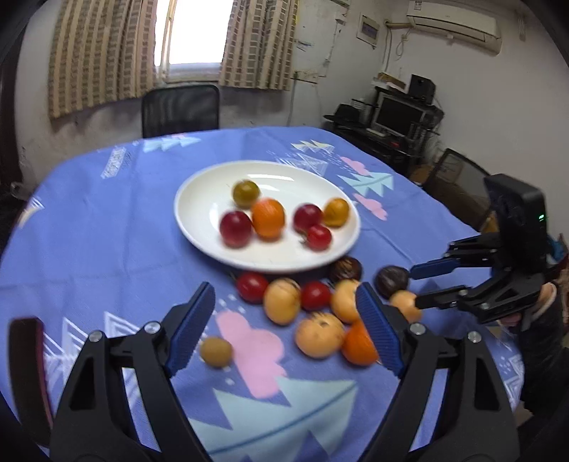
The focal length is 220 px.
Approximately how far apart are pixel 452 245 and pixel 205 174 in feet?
1.210

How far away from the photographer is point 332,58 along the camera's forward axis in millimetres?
1297

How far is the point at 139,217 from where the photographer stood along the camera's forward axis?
0.881 feet

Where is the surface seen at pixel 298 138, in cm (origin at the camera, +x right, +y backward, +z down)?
(4.2, -61.5, -26.1)

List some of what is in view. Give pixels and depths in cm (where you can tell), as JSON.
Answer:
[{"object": "yellow-orange fruit", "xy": [335, 212], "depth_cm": 29.5}, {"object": "small red tomato", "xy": [319, 237], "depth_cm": 25.6}, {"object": "red fruit", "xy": [235, 228], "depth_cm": 23.5}, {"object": "white plate", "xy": [199, 227], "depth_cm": 26.4}, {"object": "blue tablecloth", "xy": [89, 227]}, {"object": "orange", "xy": [269, 218], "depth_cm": 25.1}]

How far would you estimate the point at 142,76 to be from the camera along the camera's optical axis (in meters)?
0.773

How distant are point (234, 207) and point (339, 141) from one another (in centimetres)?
48.4

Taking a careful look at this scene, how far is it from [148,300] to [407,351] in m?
0.220

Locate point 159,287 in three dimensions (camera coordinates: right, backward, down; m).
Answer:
(-0.130, -0.195, 0.064)

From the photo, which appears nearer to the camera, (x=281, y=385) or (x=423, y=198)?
(x=281, y=385)

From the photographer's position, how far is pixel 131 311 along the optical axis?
6.44 inches

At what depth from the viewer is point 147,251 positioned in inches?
8.93

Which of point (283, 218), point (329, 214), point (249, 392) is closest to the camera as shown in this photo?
point (249, 392)

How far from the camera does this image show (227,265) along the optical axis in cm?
23.6

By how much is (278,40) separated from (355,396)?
58.59 inches

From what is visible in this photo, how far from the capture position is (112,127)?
34.72 inches

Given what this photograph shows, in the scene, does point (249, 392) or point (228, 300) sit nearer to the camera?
point (249, 392)

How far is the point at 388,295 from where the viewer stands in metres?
0.224
